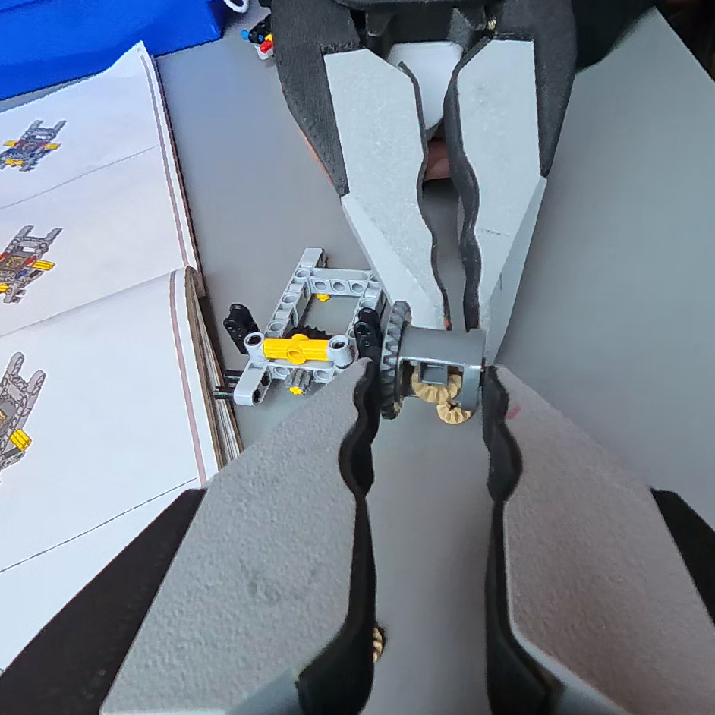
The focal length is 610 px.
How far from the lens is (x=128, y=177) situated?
1.223 feet

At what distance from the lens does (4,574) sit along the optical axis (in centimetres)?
21.6

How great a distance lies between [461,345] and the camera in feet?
0.46

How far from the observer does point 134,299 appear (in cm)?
27.7

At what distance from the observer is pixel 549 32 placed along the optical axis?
0.636 ft

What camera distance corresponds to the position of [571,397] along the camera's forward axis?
201 millimetres

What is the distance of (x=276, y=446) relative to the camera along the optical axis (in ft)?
0.34

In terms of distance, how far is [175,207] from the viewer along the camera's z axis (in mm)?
340

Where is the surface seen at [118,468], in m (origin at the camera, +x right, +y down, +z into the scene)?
(-0.083, 0.042, 0.228)

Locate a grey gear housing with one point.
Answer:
(435, 369)
